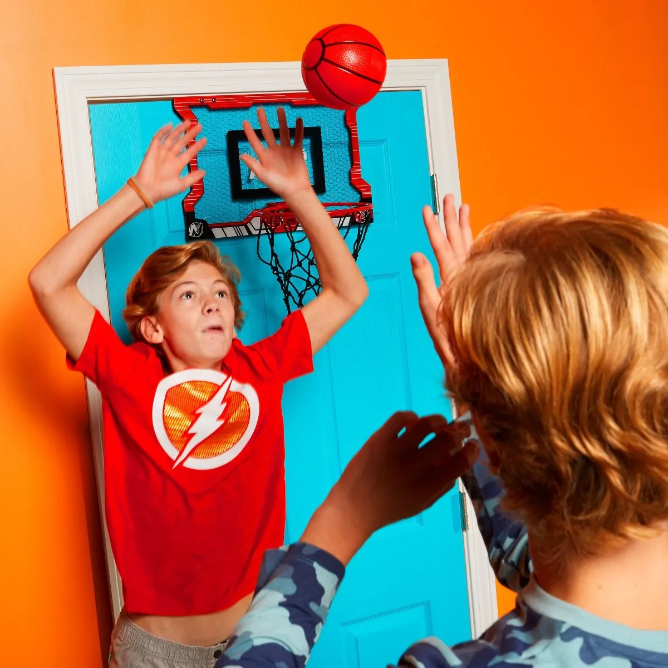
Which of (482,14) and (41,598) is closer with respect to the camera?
(41,598)

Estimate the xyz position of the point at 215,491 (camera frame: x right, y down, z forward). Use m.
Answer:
(-0.29, 0.38, 1.79)

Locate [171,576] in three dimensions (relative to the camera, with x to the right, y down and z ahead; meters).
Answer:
(-0.39, 0.58, 1.77)

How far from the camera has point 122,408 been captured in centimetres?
175

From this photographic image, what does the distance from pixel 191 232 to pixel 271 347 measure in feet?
1.53

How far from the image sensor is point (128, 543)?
5.95 ft

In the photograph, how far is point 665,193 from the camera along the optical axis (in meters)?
2.85

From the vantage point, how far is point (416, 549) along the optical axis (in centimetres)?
242

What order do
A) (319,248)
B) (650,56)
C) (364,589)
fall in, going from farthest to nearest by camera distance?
(650,56)
(364,589)
(319,248)

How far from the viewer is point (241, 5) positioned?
7.18 ft

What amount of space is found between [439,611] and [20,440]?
1.41 metres

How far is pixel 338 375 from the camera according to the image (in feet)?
7.63

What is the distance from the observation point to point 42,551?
2010mm

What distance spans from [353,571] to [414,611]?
262 mm

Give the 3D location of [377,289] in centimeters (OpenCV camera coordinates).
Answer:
(14, -14, 237)

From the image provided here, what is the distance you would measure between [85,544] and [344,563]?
1.59m

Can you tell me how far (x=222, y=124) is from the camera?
2.17 meters

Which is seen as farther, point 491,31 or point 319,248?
point 491,31

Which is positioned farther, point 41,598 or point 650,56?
point 650,56

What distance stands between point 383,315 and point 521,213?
162 cm

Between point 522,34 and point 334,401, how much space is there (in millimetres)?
1449

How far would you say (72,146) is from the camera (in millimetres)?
2004

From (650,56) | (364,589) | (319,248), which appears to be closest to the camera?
(319,248)
